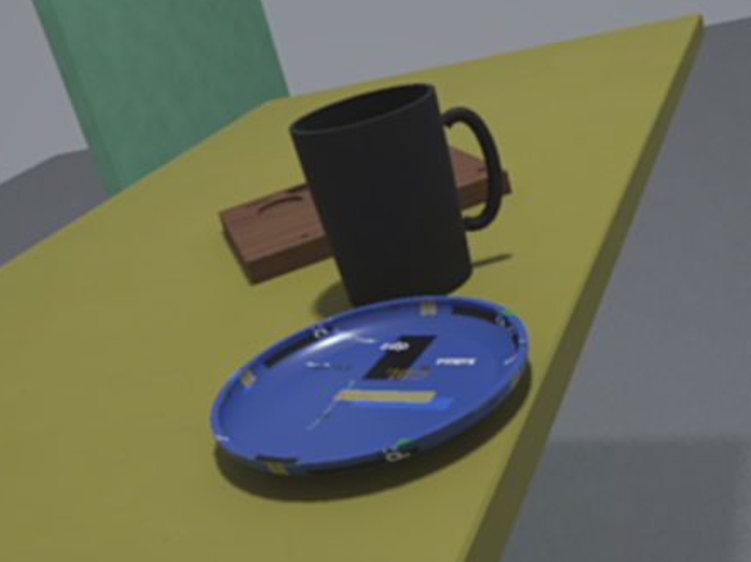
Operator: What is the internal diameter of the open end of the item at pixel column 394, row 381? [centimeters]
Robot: 16.0 cm
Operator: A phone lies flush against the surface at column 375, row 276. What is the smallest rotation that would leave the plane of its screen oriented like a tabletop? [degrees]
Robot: 87 deg
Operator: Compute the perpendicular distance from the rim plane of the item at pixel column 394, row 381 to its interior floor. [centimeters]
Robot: 1.4 cm
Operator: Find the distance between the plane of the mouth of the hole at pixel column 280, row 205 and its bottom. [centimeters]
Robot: 0.4 cm
